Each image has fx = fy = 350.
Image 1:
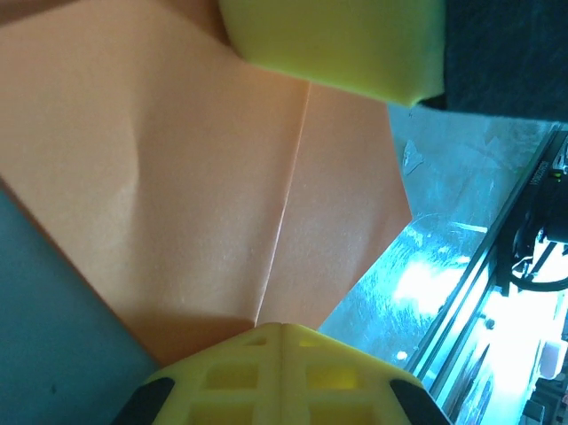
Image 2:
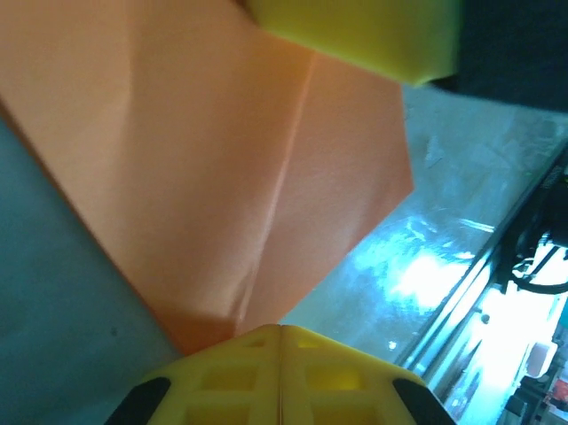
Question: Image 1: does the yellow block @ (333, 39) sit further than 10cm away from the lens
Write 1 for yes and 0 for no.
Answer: 0

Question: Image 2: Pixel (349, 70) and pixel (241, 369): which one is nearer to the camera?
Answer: Pixel (241, 369).

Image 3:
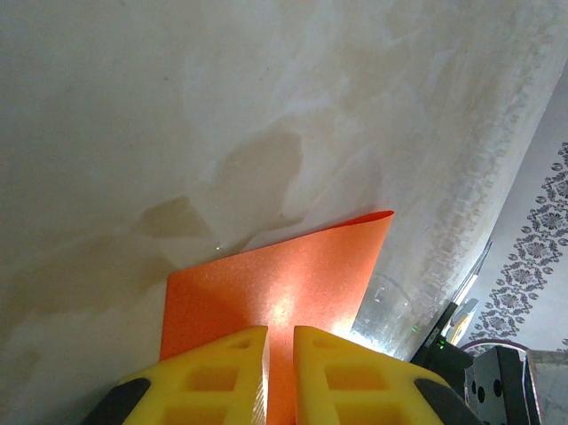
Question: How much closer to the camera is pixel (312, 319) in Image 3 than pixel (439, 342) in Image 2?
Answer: 10cm.

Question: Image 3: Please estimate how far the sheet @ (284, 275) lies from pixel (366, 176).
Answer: ~4cm.

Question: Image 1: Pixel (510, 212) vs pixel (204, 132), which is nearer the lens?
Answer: Pixel (204, 132).

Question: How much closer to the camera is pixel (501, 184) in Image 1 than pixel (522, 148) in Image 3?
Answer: 21cm.

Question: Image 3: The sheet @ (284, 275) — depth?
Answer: ~9cm.

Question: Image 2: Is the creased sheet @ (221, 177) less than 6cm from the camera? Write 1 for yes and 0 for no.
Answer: 0

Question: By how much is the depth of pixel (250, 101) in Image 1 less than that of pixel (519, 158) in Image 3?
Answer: 39cm.

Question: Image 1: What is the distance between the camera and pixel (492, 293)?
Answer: ~28cm.

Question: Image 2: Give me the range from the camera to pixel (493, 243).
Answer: ~25cm.

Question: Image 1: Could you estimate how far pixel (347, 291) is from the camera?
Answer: ~12cm.

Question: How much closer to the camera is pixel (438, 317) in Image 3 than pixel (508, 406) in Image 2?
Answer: 16cm.

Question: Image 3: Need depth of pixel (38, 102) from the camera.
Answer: ~4cm.

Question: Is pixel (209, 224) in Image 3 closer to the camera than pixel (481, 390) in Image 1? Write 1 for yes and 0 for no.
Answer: 1

